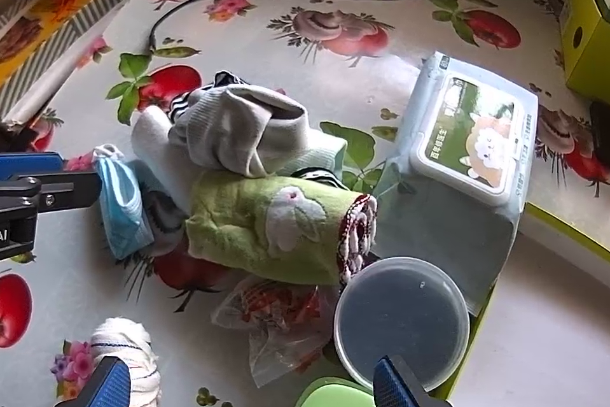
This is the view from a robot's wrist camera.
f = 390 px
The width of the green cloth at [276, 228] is 5.8 centimeters.
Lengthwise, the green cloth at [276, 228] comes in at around 10.8 centimeters.
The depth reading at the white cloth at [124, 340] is 22.8 centimeters.
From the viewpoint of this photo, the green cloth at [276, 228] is 21.2 centimeters away.
